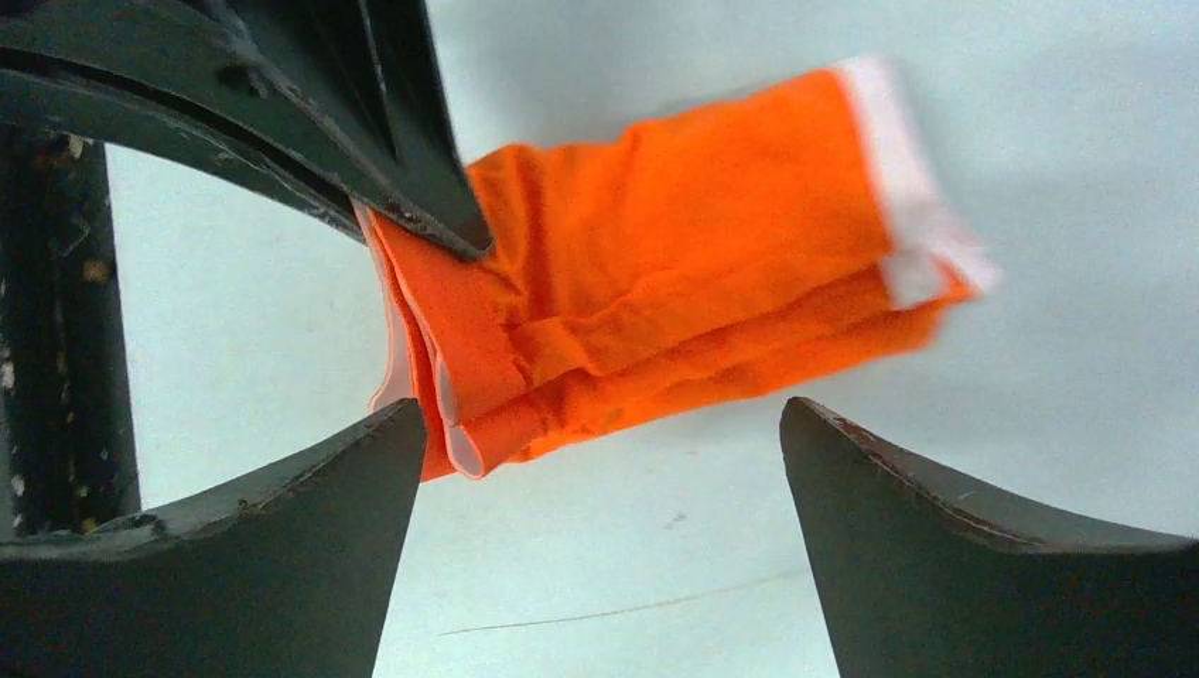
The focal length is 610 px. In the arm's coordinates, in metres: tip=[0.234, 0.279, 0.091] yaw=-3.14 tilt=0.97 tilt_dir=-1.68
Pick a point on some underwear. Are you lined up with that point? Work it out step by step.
Underwear: at (738, 253)
Where the gripper would land if it went straight down: (577, 405)
Offset right in the picture ≈ 0.055 m
Offset up in the picture ≈ 0.053 m
Picture right, in the arm's axes = (cos(yaw), sin(yaw)) = (cos(-3.14), sin(-3.14)) = (-1.000, -0.002)
Picture up, in the arm's axes = (-sin(yaw), cos(yaw)) = (0.002, -1.000)
Move = offset right · picture right + offset up · picture up = 0.055 · (-1.000, -0.002) + 0.053 · (0.002, -1.000) = (-0.055, -0.053) m
New position = tip + move = (0.234, 0.279) + (-0.055, -0.053) = (0.179, 0.226) m
Distance to move = √((-0.055)² + (-0.053)²) = 0.076 m
Lined up (within 0.02 m)? 0.076 ≥ 0.02, so no
